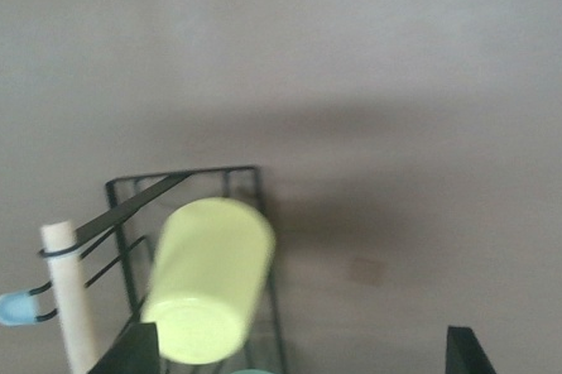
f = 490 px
### How far away does the yellow cup sit from the point where this was shot in millimetres? A rough figure will do. Digits only.
295

### How much is the width of the yellow cup in millimetres? A rough figure will do. Digits only.
64

